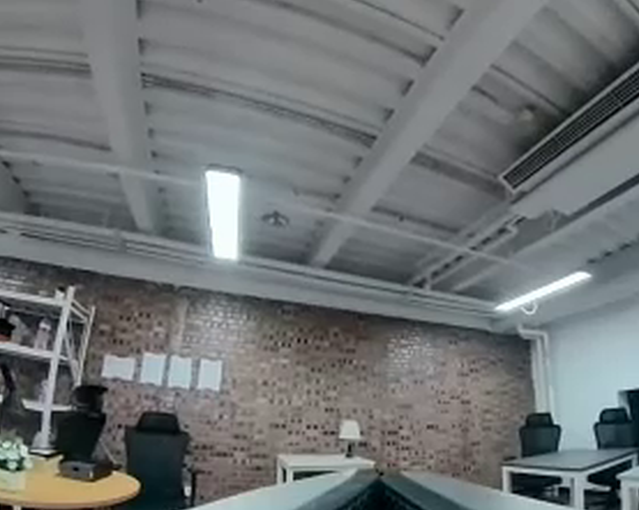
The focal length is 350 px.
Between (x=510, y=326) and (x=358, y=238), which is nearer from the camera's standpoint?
(x=358, y=238)

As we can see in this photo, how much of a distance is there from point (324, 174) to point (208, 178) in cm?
107.2

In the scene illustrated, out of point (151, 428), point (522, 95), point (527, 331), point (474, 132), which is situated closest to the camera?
point (522, 95)

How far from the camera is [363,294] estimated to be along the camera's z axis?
3.74 metres

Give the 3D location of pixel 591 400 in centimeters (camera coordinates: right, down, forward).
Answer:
(335.9, 175.3, 325.2)

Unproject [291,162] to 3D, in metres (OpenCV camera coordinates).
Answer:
(-0.217, -0.705, 2.655)

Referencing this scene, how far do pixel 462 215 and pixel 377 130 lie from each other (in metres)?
1.27

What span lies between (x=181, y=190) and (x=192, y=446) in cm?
233.2

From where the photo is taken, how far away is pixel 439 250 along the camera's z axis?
11.360ft

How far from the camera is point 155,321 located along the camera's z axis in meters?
3.28

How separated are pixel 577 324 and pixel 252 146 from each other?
14.504ft

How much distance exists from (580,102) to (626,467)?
333.7cm

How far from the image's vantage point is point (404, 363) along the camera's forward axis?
12.541ft

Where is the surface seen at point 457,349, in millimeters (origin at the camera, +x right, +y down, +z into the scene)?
(1771, 1205, 4094)

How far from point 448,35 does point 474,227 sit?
5.871 feet

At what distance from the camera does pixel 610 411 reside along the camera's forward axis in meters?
2.76

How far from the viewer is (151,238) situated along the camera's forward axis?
3071 mm

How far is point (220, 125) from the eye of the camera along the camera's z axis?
234.8 cm

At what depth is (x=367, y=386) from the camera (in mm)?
3594

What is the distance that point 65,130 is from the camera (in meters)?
2.39

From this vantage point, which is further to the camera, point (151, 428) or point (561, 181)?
point (151, 428)

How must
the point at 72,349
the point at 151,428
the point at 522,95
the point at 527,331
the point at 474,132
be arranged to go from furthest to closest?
the point at 527,331
the point at 72,349
the point at 151,428
the point at 474,132
the point at 522,95

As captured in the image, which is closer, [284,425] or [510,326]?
[284,425]
